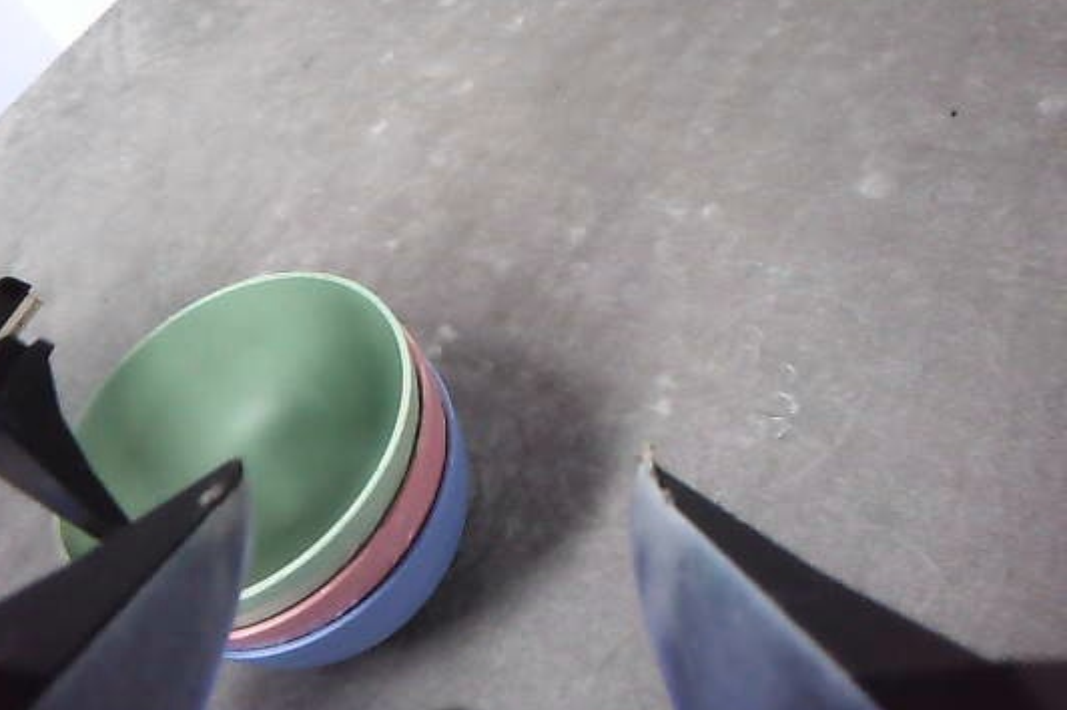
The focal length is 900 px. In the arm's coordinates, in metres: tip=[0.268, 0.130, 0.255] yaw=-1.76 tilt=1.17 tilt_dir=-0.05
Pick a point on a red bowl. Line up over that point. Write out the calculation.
Red bowl: pixel (396, 536)
Spot straight below the gripper: below the image
Error right in the image ≈ -0.069 m
Error up in the image ≈ 0.093 m
Image right, in the arm's axes = (cos(yaw), sin(yaw)) = (cos(-1.76), sin(-1.76)) = (-0.188, -0.982)
Image up, in the arm's axes = (-sin(yaw), cos(yaw)) = (0.982, -0.188)
Move = error right * image right + error up * image up = -0.069 * (-0.188, -0.982) + 0.093 * (0.982, -0.188) = (0.104, 0.050) m
Target = tip + move = (0.268, 0.130) + (0.104, 0.050) = (0.372, 0.180) m
Distance to move = sqrt(0.104^2 + 0.050^2) = 0.115 m
Lined up before moving (within 0.02 m)? 0.115 >= 0.02, so no
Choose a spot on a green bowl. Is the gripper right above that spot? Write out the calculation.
Green bowl: pixel (263, 404)
Spot straight below the gripper: below the image
Error right in the image ≈ -0.148 m
Error up in the image ≈ 0.189 m
Image right, in the arm's axes = (cos(yaw), sin(yaw)) = (cos(-1.76), sin(-1.76)) = (-0.188, -0.982)
Image up, in the arm's axes = (-sin(yaw), cos(yaw)) = (0.982, -0.188)
Move = error right * image right + error up * image up = -0.148 * (-0.188, -0.982) + 0.189 * (0.982, -0.188) = (0.213, 0.110) m
Target = tip + move = (0.268, 0.130) + (0.213, 0.110) = (0.481, 0.240) m
Distance to move = sqrt(0.213^2 + 0.110^2) = 0.240 m
Lined up (within 0.02 m)? 0.240 >= 0.02, so no
